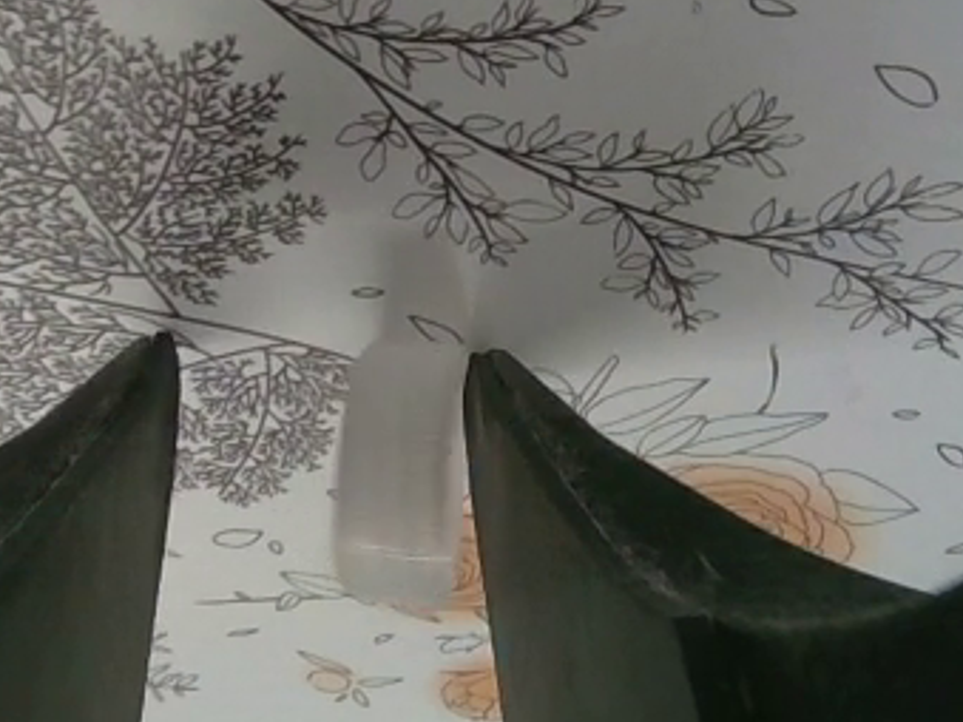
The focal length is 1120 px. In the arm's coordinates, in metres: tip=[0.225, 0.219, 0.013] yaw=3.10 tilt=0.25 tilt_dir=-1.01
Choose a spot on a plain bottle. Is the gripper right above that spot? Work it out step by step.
Plain bottle: pixel (401, 470)
Where the gripper would land: (323, 348)
Offset right in the image: about 0.012 m
Offset up in the image: about -0.015 m
Image right, in the arm's axes = (cos(yaw), sin(yaw)) = (cos(3.10), sin(3.10)) = (-0.999, 0.042)
Image up, in the arm's axes = (-sin(yaw), cos(yaw)) = (-0.042, -0.999)
Move = offset right * image right + offset up * image up = 0.012 * (-0.999, 0.042) + (-0.015) * (-0.042, -0.999) = (-0.011, 0.015) m
New position = tip + move = (0.225, 0.219) + (-0.011, 0.015) = (0.214, 0.234) m
Distance to move = sqrt((-0.011)^2 + 0.015^2) = 0.019 m
Lined up (within 0.02 m)? 0.019 < 0.02, so yes
